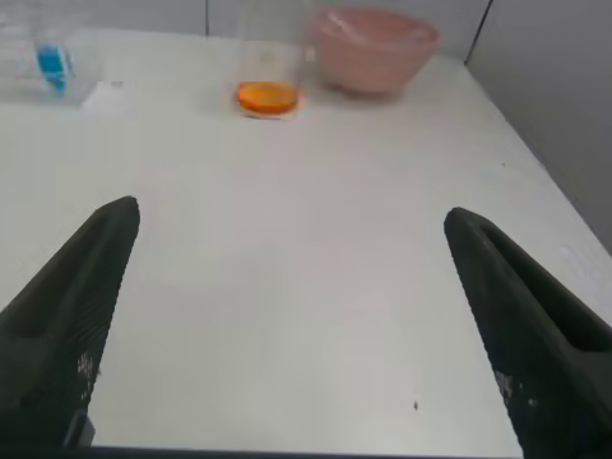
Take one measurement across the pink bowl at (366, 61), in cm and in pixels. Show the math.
Actual size: about 12.9 cm
Edges: (316, 51), (435, 51)
Size in the image = 435 - 316 = 119 px
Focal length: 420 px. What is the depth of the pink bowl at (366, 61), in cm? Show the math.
Depth = focal length * actual size / size in the image = 420 * 12.9 / 119 = 45.5 cm
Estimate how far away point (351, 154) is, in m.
0.410
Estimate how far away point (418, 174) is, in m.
0.392
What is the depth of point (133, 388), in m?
0.224
